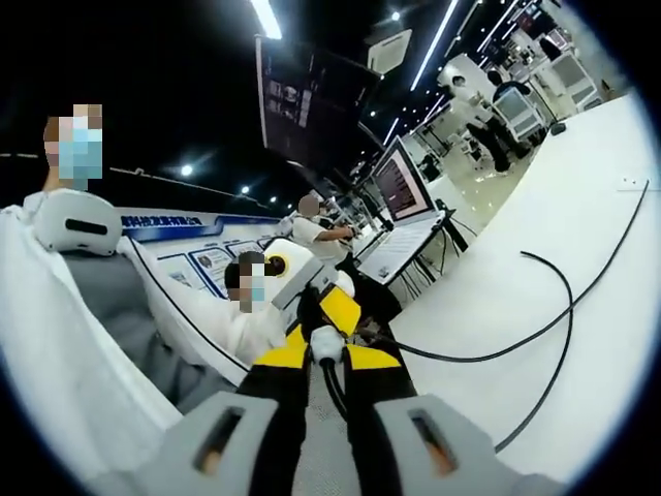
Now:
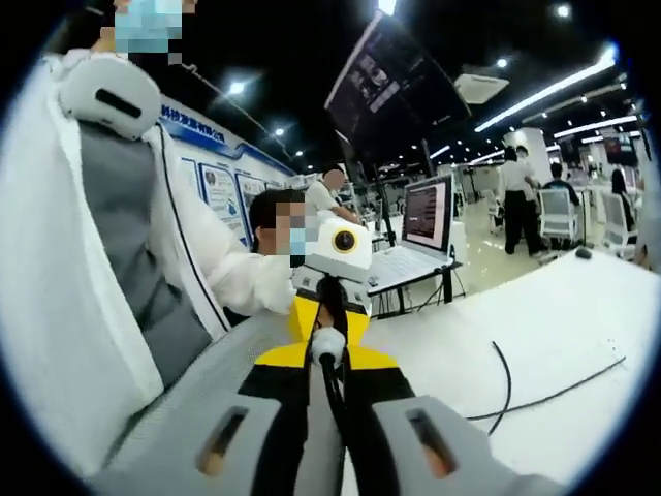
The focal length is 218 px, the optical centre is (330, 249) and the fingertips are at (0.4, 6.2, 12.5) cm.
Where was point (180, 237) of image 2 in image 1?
[188, 323]
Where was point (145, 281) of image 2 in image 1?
[164, 364]
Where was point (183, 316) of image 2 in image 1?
[211, 384]
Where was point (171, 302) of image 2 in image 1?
[198, 376]
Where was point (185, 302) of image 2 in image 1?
[210, 373]
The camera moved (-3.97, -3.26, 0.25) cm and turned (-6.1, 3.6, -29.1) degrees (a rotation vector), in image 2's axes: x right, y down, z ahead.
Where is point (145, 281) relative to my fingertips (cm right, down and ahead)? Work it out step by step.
Same point in image 1: (164, 364)
Lens distortion: too large to triangulate
Estimated depth: about 16.6 cm
Right of the camera: about -19.6 cm
Down from the camera: about 3.4 cm
Offset = (right, down, depth) - fingertips = (-19.6, 3.4, 16.6) - (0.4, 6.2, 12.5) = (-20.0, -2.8, 4.1) cm
If I closed now, would that point be between the fingertips? no
